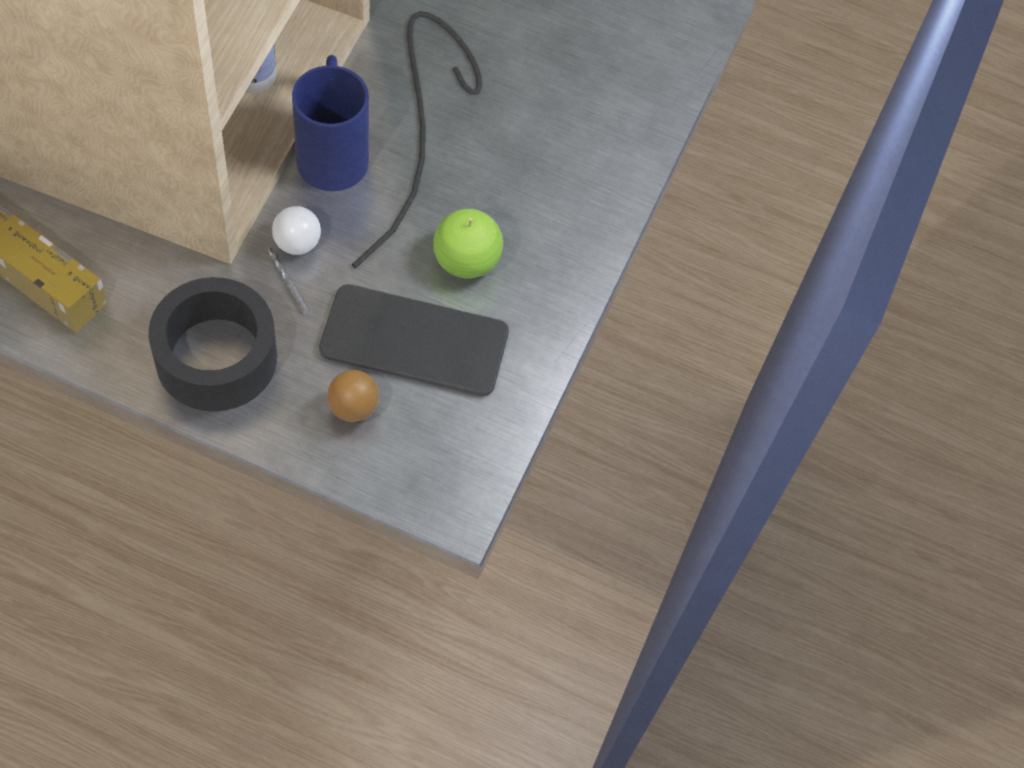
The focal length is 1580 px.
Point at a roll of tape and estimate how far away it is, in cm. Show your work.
Location: (203, 308)
Endpoints: (205, 278), (220, 410)
Apparent size = √((220 − 205)² + (410 − 278)²) = 133 px
Actual size ≈ 11.3 cm
Depth = focal length × actual size ÷ apparent size = 1580 × 11.3 ÷ 133 = 134.2 cm
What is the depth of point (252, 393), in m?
1.339
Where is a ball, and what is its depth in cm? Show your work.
Location: (296, 230)
Endpoints: (275, 220), (317, 241)
Apparent size = √((317 − 275)² + (241 − 220)²) = 47 px
Actual size ≈ 4.1 cm
Depth = focal length × actual size ÷ apparent size = 1580 × 4.1 ÷ 47 = 137.8 cm
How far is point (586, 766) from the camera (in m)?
2.003
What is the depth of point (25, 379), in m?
2.192
